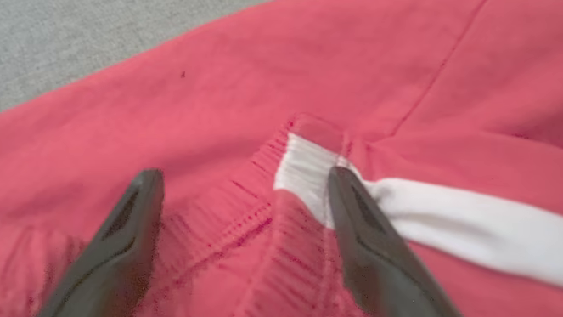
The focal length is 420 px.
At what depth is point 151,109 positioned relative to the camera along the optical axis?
117mm

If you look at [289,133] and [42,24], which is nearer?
[289,133]

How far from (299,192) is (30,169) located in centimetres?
7.2

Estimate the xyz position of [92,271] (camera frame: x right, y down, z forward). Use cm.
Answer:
(-3.6, 2.1, 7.6)

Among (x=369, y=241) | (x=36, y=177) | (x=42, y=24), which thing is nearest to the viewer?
(x=369, y=241)

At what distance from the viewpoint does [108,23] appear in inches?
6.02

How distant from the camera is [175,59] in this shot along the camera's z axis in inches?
4.65

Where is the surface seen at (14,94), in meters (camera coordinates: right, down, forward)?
(-0.089, -0.021, 0.131)

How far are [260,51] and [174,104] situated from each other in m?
0.03

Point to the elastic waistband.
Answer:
(246, 226)

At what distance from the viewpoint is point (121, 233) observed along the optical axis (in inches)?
3.30

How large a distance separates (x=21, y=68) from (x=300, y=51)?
0.10m

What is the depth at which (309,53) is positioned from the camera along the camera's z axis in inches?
4.61

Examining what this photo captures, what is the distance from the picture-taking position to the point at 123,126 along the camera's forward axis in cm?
11.5

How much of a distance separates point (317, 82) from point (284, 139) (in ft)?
0.06

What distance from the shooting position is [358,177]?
106mm

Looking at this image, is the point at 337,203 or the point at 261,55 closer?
the point at 337,203

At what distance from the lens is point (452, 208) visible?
0.10 m
